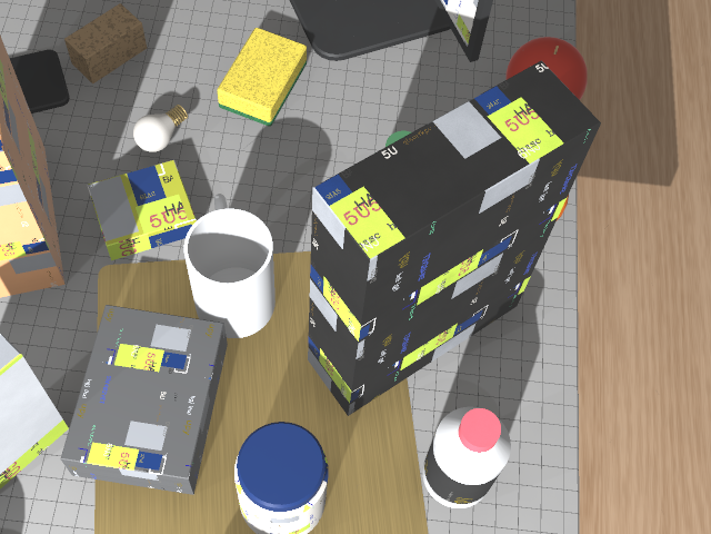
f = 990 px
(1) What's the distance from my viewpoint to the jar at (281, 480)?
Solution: 72.2 cm
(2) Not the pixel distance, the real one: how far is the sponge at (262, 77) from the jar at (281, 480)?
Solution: 43.4 cm
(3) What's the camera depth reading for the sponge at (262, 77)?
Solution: 98.6 cm
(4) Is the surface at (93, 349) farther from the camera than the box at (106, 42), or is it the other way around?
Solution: the box at (106, 42)
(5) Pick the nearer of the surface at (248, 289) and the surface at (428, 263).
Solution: the surface at (428, 263)
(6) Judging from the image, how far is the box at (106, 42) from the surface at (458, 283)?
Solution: 46.2 cm
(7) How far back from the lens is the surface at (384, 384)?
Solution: 84.8 cm
